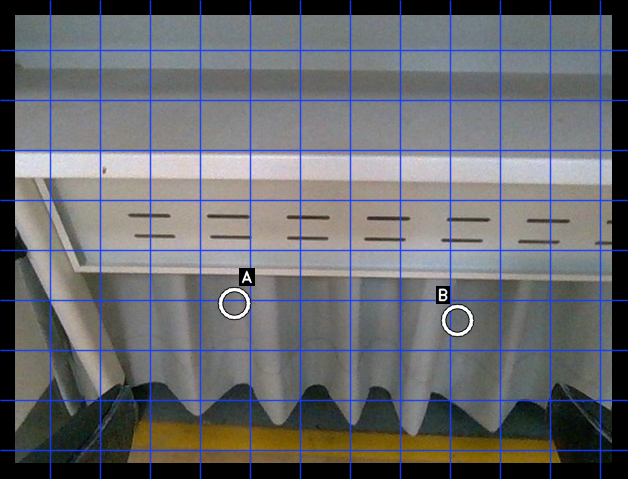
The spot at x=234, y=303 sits 74.7 cm from the camera.
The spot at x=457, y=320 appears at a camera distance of 75.4 cm.
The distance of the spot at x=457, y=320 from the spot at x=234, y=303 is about 32.6 cm.
